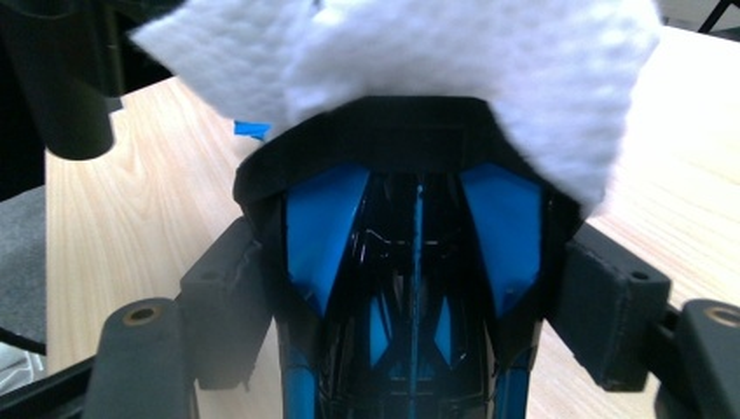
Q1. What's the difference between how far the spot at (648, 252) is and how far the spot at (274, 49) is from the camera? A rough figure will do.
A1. From the camera, the spot at (648, 252) is more distant than the spot at (274, 49) by 15 cm.

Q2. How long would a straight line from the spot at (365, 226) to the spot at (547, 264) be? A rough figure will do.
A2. The 3D distance between the spot at (365, 226) and the spot at (547, 264) comes to 4 cm.

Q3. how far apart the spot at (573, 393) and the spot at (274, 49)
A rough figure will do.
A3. Taking depth into account, the spot at (573, 393) and the spot at (274, 49) are 19 cm apart.

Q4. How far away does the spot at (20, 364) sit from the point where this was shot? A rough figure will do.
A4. The camera's distance to the spot at (20, 364) comes out to 89 cm.

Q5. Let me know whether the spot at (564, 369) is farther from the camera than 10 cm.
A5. yes

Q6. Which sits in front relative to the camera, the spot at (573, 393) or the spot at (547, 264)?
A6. Weighing the spot at (573, 393) against the spot at (547, 264) for camera distance, the nearer is the spot at (547, 264).

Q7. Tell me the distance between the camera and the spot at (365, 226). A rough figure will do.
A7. The estimated depth of the spot at (365, 226) from the camera is 8 cm.

